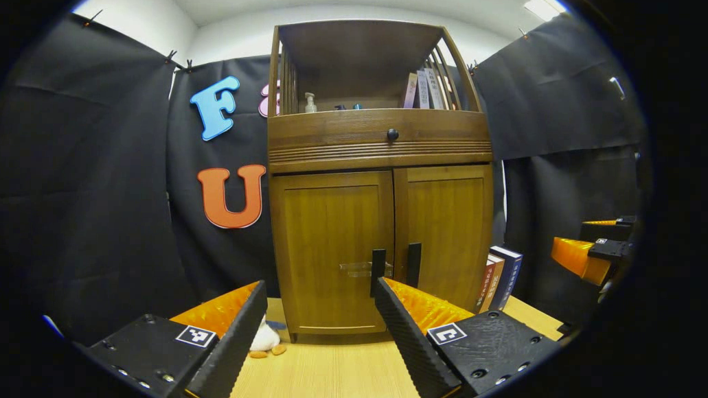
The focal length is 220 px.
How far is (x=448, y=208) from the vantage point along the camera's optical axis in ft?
1.561

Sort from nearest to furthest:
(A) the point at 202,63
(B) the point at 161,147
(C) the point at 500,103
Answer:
(B) the point at 161,147
(A) the point at 202,63
(C) the point at 500,103

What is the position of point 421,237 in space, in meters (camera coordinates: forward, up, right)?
(0.478, -0.098, 0.154)

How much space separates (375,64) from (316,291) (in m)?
0.882

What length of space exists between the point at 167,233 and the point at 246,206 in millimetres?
374

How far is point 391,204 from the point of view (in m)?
0.466

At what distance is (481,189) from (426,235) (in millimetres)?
188

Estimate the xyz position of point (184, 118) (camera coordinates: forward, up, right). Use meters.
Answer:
(0.714, 0.414, -0.760)

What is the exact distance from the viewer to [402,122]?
45.3 cm

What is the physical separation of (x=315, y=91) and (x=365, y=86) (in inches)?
7.98

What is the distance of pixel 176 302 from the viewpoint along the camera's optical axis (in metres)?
0.583

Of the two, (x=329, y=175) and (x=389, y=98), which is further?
(x=389, y=98)

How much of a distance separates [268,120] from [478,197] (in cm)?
53.3

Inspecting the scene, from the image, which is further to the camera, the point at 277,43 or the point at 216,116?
the point at 216,116

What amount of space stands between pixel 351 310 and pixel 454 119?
1.919 ft

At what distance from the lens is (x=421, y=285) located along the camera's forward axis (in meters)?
0.490

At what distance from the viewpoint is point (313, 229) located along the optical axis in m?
0.458

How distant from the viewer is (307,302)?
1.572 ft

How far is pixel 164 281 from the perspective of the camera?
0.560 m

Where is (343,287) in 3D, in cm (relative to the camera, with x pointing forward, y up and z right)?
(47.9, -23.5, -1.8)

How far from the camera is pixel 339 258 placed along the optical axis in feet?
1.541

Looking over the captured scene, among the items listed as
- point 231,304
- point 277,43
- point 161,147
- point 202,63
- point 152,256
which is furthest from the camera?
point 202,63

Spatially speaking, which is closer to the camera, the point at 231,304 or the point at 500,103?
the point at 231,304
